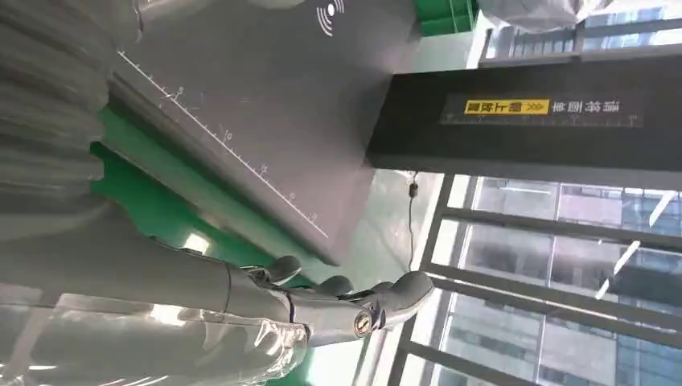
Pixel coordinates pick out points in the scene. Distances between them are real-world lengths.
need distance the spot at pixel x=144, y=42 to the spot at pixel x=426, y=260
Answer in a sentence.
The real-world distance between the spot at pixel x=144, y=42 and the spot at pixel x=426, y=260 is approximately 249.8 cm.
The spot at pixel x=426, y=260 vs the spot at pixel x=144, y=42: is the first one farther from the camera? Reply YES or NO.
YES
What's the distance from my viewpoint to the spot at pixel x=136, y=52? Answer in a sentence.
The distance between the camera and the spot at pixel x=136, y=52 comes out to 20.3 cm.
